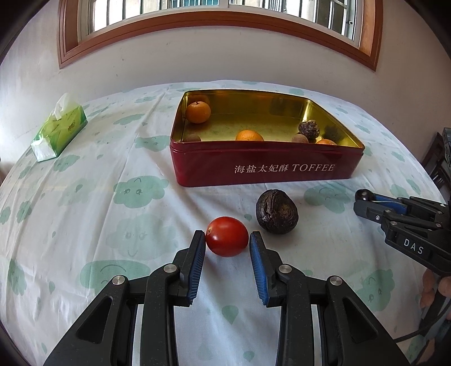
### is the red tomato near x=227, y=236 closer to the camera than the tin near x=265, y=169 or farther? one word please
Closer.

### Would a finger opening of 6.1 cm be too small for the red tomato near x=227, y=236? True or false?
False.

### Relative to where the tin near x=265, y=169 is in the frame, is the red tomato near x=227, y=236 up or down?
Down.

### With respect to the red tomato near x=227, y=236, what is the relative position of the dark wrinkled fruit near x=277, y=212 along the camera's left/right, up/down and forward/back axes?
3.8 cm to the right, 1.2 cm up, 2.2 cm forward.

